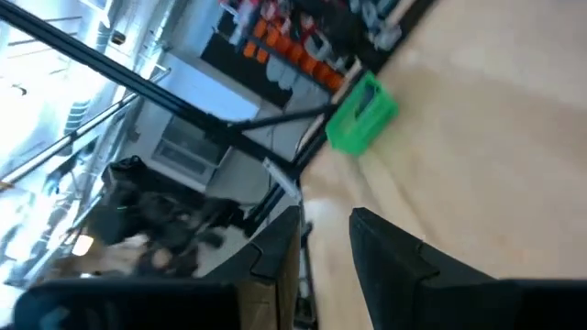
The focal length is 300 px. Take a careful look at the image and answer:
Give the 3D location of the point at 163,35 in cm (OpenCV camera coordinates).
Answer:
(-194.2, -194.3, 433.9)

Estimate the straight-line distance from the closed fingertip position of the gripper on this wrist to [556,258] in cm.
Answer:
24.6

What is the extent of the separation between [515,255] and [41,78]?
439.0cm

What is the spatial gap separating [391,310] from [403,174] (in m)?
0.41

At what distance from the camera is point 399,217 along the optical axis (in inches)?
16.36

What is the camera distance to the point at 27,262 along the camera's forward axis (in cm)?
379.2

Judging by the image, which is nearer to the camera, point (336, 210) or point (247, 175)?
point (336, 210)

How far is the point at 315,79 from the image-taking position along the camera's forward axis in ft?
9.12

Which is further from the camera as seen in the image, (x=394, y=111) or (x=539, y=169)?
(x=394, y=111)

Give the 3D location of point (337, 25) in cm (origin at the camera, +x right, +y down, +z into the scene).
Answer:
(9.0, -30.8, 64.1)

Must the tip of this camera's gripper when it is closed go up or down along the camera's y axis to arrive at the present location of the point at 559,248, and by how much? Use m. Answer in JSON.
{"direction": "down", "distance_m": 0.048}

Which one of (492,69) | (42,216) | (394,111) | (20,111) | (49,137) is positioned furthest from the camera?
(42,216)

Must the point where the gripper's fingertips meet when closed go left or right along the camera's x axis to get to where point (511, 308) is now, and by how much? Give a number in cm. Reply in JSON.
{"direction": "right", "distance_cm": 1.6}

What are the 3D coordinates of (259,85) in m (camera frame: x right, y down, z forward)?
(-0.554, -1.240, 4.518)

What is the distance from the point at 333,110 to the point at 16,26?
2.332 ft

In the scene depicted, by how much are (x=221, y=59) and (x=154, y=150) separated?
1.78m

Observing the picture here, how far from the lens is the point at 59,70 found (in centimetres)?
343.4

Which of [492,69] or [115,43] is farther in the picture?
[115,43]

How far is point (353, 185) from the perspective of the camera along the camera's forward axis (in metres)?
0.56

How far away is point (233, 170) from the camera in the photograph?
4.68 meters

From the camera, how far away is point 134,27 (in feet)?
12.69

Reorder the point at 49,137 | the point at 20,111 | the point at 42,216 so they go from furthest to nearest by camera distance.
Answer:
the point at 42,216, the point at 49,137, the point at 20,111

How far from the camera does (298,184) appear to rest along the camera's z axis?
0.81 metres

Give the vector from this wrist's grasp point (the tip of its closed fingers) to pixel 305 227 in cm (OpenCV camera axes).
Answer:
(1.2, 11.3, 53.2)

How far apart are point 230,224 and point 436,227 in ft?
2.21

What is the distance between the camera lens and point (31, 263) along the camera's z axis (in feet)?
12.49

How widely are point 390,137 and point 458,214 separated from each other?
227 millimetres
